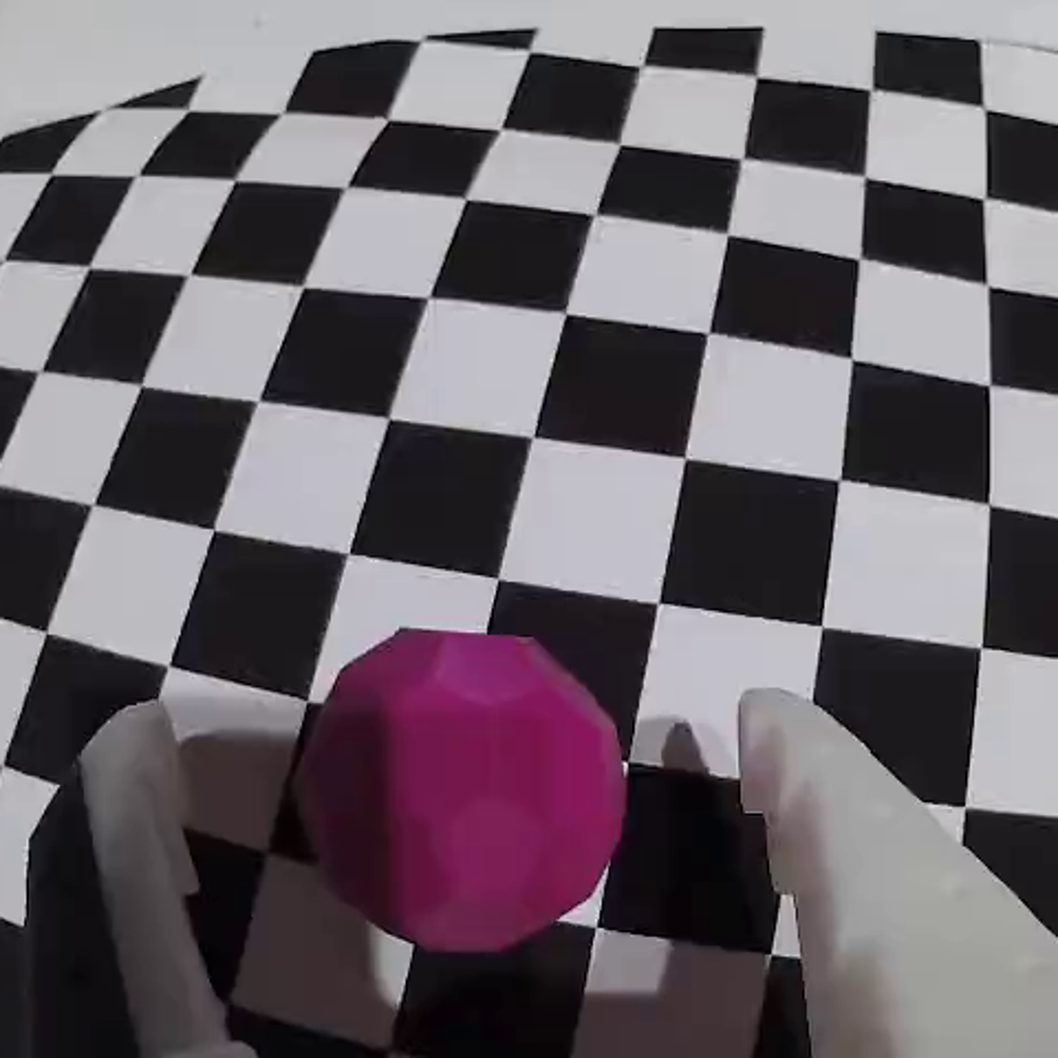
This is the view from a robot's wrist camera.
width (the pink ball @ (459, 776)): 3.1 cm
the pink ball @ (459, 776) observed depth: 10.7 cm
